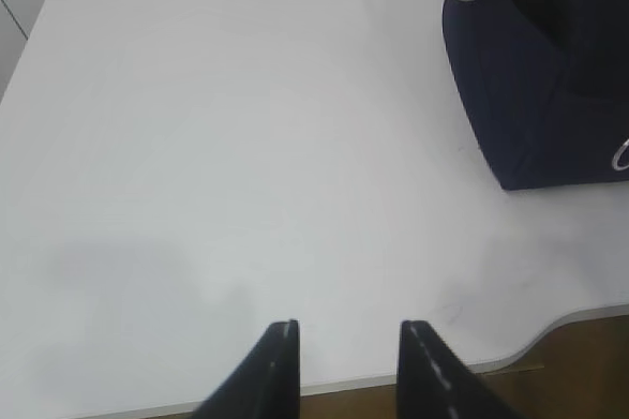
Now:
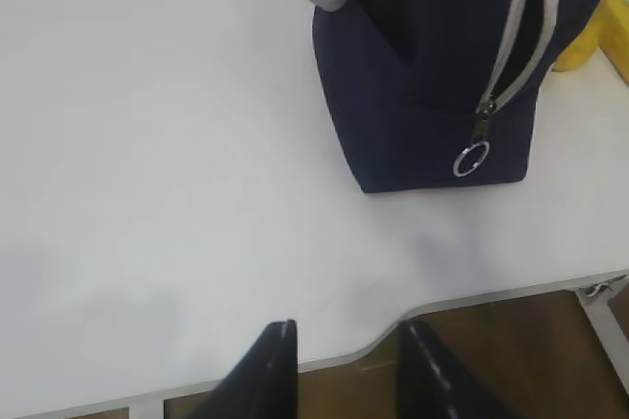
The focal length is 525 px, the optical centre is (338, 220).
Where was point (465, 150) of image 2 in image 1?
[627, 141]
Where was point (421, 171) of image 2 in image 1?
[572, 166]
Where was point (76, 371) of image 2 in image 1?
[229, 365]
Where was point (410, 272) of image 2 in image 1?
[561, 276]
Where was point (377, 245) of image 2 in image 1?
[521, 247]
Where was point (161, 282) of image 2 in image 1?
[302, 282]
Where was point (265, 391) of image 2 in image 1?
on the gripper
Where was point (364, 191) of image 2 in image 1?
[504, 188]
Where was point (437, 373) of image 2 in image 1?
on the gripper
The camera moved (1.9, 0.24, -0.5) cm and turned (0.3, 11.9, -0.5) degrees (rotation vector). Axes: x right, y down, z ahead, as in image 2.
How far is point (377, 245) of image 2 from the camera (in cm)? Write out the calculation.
Match in image 1: (521, 247)
Lens distortion: small
Corrected for the turn = (521, 247) rotated by (-0.3, -11.9, 0.5) degrees = (405, 249)
Disparity in x = 405 - 377 = 28 px
Pixels from centre = 405 - 338 = 67 px
Depth = (focal length × move right - pixels from centre × move ahead) / disparity = (525 × 1.9 - 67 × (-0.5)) / 28 = (997.5 - (-33.5)) / 28 = 1031 / 28 = 36.8 cm
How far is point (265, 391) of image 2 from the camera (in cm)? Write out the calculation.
Match in image 1: it moves with the camera, so can't triangulate
Depth ≈ 8.6 cm
